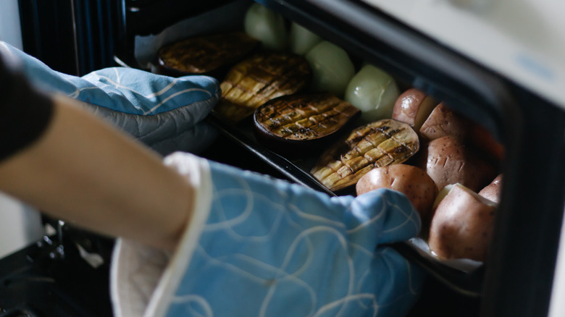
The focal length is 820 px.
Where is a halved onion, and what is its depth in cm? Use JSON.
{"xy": [372, 93], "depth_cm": 96.3}
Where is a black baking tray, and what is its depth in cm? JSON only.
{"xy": [303, 178], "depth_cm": 85.7}
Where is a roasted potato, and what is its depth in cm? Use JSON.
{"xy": [403, 185], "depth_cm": 81.6}
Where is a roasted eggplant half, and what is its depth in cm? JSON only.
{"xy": [365, 152], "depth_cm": 89.3}
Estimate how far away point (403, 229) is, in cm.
74.7
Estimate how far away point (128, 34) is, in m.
1.020
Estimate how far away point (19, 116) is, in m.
0.533
